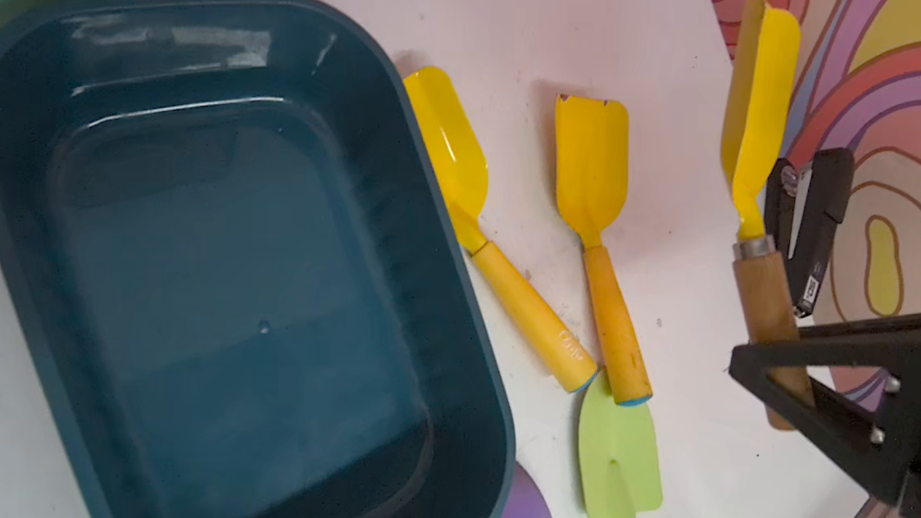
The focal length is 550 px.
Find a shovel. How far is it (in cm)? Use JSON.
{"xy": [454, 148], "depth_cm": 33.0}
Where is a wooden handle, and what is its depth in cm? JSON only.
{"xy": [759, 274], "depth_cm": 26.9}
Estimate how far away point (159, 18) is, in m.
0.21
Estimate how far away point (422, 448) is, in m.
0.30
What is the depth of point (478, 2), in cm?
37.5
